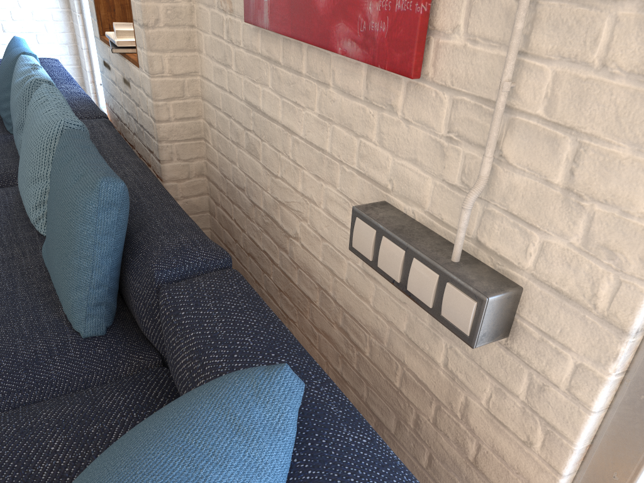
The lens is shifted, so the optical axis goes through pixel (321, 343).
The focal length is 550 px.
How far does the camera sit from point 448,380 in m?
1.13

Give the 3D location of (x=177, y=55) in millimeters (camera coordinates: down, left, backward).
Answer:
(-993, 496, -1886)

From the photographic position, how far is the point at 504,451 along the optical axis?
1.03m

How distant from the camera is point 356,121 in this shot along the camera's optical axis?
1.18 metres

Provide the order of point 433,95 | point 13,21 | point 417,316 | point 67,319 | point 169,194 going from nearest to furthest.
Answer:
point 433,95 < point 417,316 < point 67,319 < point 169,194 < point 13,21

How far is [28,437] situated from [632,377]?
1.14m

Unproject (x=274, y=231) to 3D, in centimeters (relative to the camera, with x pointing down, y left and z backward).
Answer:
(-35, 15, -172)

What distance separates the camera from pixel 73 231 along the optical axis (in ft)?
4.42

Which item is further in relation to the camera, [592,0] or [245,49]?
[245,49]

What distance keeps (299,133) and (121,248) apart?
548 mm

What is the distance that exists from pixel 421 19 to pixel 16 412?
45.5 inches

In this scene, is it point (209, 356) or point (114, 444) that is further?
point (209, 356)

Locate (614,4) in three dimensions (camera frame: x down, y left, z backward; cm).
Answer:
(-41, -35, -65)

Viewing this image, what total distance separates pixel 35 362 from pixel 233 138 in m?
0.96

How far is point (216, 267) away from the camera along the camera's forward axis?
138cm

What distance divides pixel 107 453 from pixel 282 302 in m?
1.03

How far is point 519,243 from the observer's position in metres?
0.87

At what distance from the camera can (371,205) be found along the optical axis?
1.13 meters

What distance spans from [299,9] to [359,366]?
33.4 inches

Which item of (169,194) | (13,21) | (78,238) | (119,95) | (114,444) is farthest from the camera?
(13,21)

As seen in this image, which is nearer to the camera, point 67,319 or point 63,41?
point 67,319

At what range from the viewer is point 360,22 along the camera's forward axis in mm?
1033

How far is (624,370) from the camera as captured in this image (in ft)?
2.63
